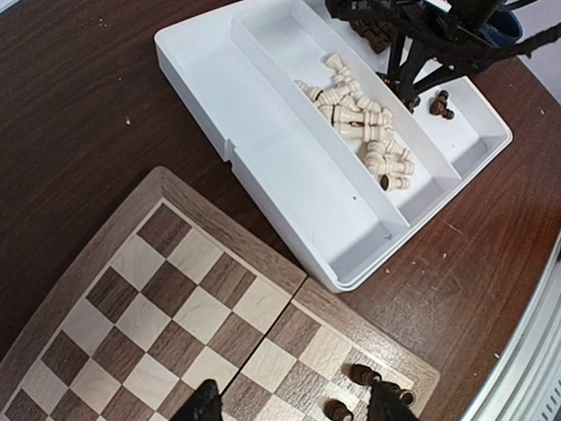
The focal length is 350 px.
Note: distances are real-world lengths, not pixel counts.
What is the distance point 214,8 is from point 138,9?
0.289 feet

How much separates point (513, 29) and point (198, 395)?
0.493 metres

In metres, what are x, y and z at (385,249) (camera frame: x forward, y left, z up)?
(0.264, -0.081, -0.030)

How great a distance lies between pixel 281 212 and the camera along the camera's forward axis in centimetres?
25.0

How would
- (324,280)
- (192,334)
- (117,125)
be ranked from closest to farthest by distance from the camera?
(192,334) → (324,280) → (117,125)

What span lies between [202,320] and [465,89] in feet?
1.154

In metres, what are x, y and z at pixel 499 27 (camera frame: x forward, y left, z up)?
(0.355, -0.283, 0.239)

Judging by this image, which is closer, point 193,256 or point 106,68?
point 193,256

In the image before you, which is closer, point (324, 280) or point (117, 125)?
point (324, 280)

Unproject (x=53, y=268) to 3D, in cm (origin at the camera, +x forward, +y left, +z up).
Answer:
(24.5, 18.6, -4.7)

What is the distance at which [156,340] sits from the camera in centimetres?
22.2

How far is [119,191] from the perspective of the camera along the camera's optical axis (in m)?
0.275

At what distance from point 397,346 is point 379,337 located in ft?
0.057

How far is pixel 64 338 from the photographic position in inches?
8.28

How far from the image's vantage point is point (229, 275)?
245 millimetres

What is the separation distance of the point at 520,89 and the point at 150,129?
49.4 cm

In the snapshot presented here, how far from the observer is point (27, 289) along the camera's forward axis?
23.6 centimetres

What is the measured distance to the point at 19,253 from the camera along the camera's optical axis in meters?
0.243

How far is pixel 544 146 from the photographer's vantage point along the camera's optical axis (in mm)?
387

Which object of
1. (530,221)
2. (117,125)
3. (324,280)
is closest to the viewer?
(324,280)

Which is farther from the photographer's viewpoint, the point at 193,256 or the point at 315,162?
the point at 315,162

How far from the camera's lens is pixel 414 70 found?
0.916 ft

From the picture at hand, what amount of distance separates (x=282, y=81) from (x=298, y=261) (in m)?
0.162
